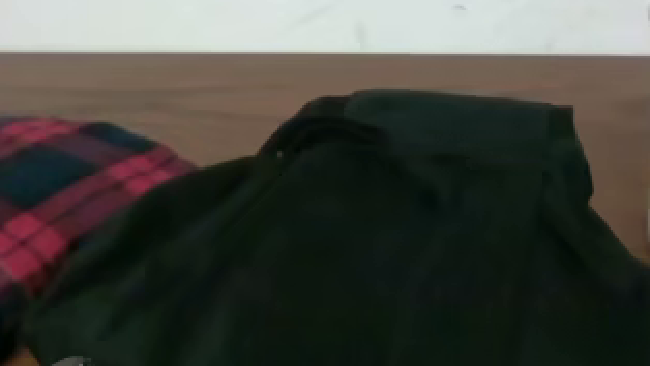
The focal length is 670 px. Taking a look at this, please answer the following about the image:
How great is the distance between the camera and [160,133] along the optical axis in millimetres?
515

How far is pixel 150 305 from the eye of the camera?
29.4 cm

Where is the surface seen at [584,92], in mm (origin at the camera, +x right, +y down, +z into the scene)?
(211, -74, 523)

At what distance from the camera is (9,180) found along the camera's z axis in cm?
36.5

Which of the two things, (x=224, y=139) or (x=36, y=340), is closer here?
(x=36, y=340)

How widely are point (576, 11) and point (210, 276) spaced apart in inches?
16.09

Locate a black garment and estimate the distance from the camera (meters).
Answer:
[392,276], 0.295 meters

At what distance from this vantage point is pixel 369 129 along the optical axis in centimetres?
38.7

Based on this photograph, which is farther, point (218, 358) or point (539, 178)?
point (539, 178)

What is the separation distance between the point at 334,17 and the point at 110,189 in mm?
290

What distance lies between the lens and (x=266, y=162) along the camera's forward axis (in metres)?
0.378

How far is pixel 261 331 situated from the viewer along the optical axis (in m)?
0.274

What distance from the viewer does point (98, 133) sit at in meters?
0.426

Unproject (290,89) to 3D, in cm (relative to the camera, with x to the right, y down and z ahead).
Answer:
(-2.6, -7.7, 56.1)

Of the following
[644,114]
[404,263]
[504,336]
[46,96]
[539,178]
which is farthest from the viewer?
[46,96]

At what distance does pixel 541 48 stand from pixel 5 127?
0.419m

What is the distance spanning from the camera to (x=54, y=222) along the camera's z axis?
34.8 cm

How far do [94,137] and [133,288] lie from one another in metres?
0.146
